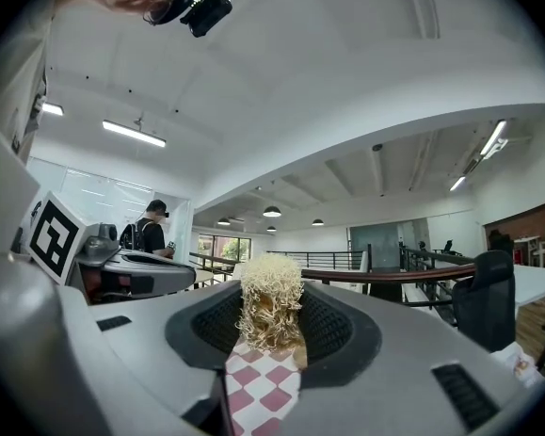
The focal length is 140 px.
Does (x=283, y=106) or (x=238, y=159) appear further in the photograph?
(x=238, y=159)

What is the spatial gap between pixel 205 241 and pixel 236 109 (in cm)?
571.3

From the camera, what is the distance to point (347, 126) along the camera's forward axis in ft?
3.715

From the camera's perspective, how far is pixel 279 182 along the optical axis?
5.011 meters

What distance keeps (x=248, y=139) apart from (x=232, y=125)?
856 mm

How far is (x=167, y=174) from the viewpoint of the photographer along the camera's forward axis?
3.004m

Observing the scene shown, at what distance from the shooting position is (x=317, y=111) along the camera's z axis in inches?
55.55

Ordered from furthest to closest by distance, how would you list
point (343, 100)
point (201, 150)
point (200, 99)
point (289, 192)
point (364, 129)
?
point (289, 192)
point (201, 150)
point (200, 99)
point (343, 100)
point (364, 129)

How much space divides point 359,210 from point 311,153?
223.20 inches

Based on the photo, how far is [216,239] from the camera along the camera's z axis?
6.334 m

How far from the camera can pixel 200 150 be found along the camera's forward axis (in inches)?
129.85

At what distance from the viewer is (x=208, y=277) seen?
1.814 m

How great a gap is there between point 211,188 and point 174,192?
104.1cm

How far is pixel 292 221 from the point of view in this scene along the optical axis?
25.586 ft

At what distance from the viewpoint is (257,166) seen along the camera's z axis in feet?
6.531

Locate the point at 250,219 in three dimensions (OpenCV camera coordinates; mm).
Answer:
(-1101, 96, 7149)

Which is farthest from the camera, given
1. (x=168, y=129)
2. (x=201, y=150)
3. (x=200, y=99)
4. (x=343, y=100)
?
(x=201, y=150)

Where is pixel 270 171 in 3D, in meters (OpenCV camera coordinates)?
(-0.026, -0.595, 1.774)

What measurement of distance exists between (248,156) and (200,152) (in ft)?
6.664

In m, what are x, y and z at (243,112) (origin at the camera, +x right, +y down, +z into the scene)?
(-0.598, -2.116, 2.428)

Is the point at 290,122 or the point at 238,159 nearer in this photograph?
the point at 290,122

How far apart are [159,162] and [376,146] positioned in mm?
4719

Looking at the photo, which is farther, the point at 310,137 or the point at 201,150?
the point at 201,150
